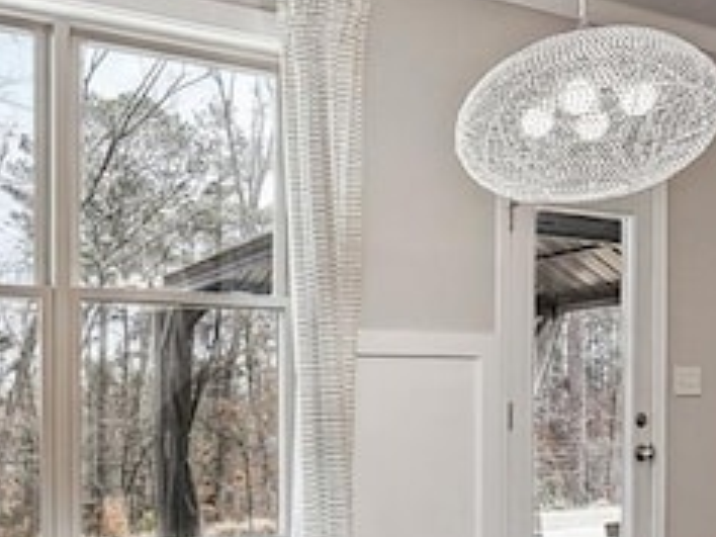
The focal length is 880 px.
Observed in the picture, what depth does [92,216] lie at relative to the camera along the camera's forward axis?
2.86 metres

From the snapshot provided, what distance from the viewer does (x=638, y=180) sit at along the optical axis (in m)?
2.37

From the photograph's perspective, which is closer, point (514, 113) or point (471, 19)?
point (514, 113)

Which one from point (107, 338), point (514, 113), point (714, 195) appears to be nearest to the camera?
point (514, 113)

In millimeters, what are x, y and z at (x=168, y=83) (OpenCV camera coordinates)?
(-676, -637, 3110)

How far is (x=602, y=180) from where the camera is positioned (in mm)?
2363

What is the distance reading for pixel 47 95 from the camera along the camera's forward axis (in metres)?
2.82

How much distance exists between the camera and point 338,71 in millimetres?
3249

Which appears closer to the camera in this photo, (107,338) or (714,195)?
(107,338)

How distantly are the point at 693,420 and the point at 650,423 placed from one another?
0.96ft

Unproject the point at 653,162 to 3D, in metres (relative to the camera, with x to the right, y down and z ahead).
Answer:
(0.66, -0.23, 2.31)

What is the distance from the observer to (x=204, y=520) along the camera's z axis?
117 inches

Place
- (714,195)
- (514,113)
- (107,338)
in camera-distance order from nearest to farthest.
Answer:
(514,113) → (107,338) → (714,195)

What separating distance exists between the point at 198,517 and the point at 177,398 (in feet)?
1.40

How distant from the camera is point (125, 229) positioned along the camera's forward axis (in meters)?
2.93

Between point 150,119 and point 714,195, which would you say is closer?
point 150,119

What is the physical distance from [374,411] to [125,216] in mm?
1165

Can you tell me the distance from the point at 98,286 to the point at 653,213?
8.59ft

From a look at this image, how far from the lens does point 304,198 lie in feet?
10.1

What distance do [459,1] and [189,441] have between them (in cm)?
204

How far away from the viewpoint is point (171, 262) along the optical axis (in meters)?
3.01

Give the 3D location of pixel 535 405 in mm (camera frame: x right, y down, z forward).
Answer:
(708, 589, 3863)

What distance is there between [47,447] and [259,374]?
2.71 feet
